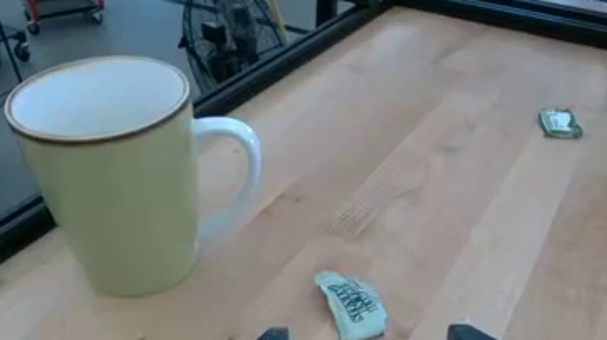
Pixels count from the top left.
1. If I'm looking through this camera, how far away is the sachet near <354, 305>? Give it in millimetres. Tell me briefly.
Along the camera's viewing axis, the sachet near <354, 305> is 323 mm out.
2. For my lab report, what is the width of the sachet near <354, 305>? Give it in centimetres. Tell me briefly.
In reality, the sachet near <354, 305> is 3.0 cm wide.
